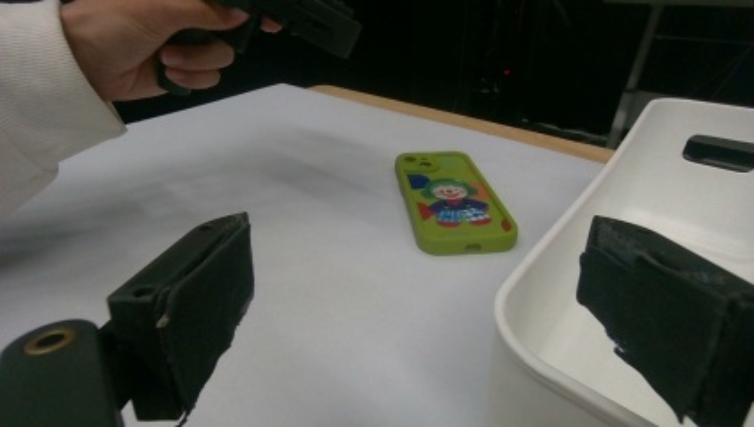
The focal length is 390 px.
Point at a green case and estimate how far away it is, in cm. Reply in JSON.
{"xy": [461, 219], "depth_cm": 30.0}
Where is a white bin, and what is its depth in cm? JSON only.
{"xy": [564, 383], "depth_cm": 8.9}
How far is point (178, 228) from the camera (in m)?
0.313
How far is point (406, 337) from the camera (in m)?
0.219
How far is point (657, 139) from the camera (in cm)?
28.1
